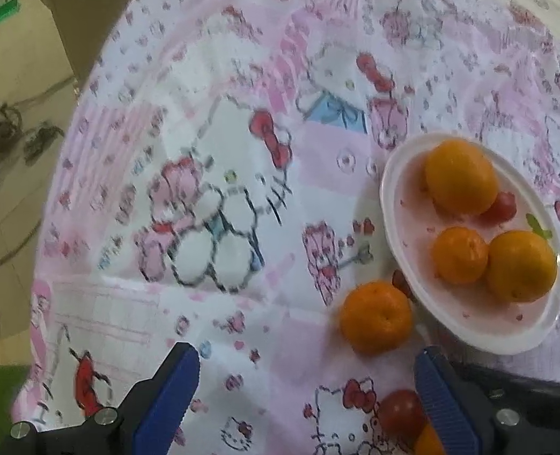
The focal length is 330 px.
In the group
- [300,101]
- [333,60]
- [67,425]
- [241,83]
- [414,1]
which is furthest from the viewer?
[414,1]

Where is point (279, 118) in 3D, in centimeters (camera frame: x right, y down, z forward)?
(-0.1, -8.5, 24.7)

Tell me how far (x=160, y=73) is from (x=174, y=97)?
46mm

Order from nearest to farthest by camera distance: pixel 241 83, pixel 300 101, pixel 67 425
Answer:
pixel 67 425 < pixel 241 83 < pixel 300 101

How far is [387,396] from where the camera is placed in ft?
0.570

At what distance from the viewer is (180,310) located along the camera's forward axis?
17.3 centimetres

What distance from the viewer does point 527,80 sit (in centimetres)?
36.4

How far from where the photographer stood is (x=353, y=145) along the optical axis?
250 mm

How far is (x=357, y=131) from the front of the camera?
257mm

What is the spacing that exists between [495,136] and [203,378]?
14.25 inches

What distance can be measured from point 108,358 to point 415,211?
24.2cm

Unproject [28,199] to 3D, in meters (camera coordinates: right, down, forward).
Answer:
(-0.712, -0.101, 0.736)

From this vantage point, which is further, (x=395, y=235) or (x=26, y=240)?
(x=26, y=240)

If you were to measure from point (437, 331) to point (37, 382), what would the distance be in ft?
1.018

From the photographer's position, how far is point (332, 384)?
0.593ft

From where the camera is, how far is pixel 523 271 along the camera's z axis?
7.34 inches

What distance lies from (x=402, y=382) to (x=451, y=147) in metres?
0.178

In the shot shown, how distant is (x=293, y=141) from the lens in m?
0.242

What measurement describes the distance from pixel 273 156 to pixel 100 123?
161mm

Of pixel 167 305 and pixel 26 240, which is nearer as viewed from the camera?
pixel 167 305

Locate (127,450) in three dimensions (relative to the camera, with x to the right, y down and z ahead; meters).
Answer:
(-0.037, 0.050, 0.058)

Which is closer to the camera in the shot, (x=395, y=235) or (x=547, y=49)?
(x=395, y=235)

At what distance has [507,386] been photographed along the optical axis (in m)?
0.115
